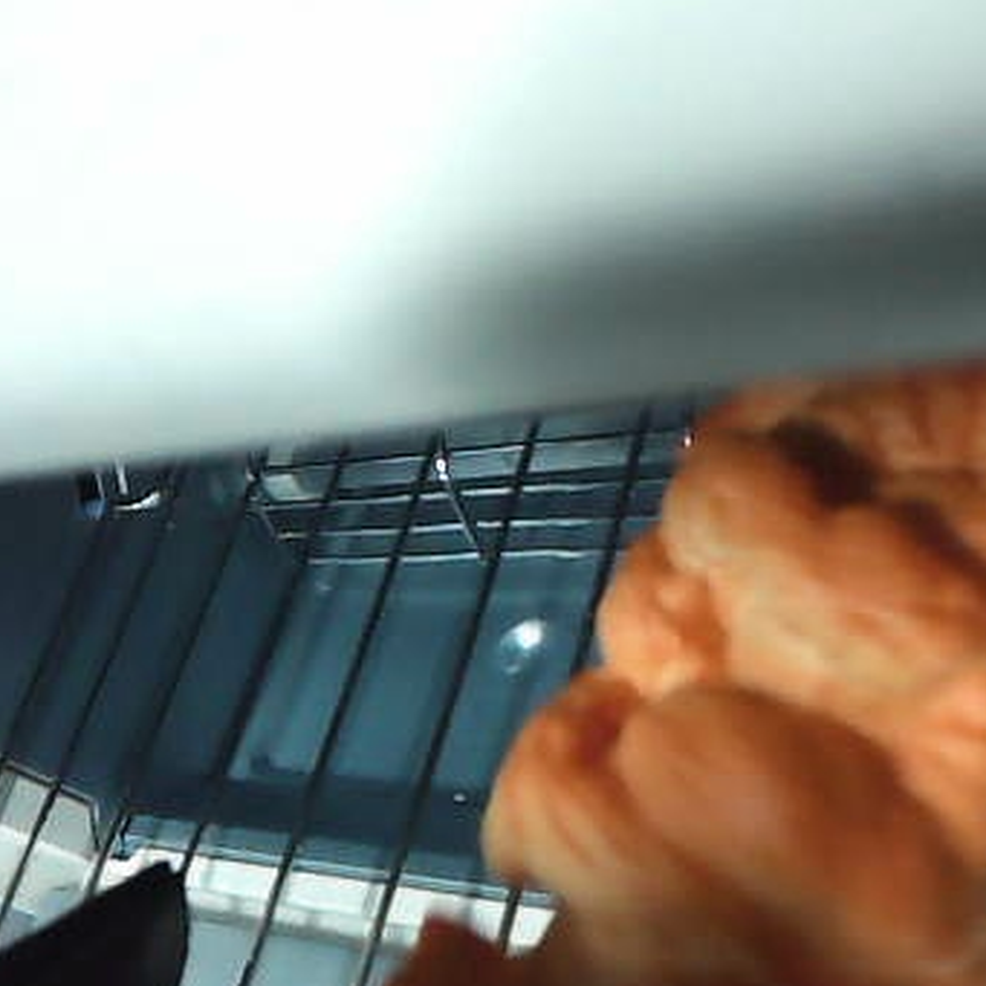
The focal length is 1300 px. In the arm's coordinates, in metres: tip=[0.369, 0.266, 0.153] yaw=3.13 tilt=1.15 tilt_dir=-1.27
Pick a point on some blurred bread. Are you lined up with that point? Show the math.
Blurred bread: pixel (805, 822)
Spot straight below the gripper: (603, 899)
Error right in the picture: about 0.019 m
Error up in the picture: about 0.004 m
Picture right, in the arm's axes = (cos(yaw), sin(yaw)) = (cos(3.13), sin(3.13)) = (-1.000, 0.012)
Picture up, in the arm's axes = (-sin(yaw), cos(yaw)) = (-0.012, -1.000)
Move = error right * picture right + error up * picture up = 0.019 * (-1.000, 0.012) + 0.004 * (-0.012, -1.000) = (-0.019, -0.004) m
Goal = tip + move = (0.369, 0.266) + (-0.019, -0.004) = (0.350, 0.262) m
Length of the move = sqrt((-0.019)^2 + (-0.004)^2) = 0.019 m
Lined up (within 0.02 m)? 0.019 < 0.02, so yes
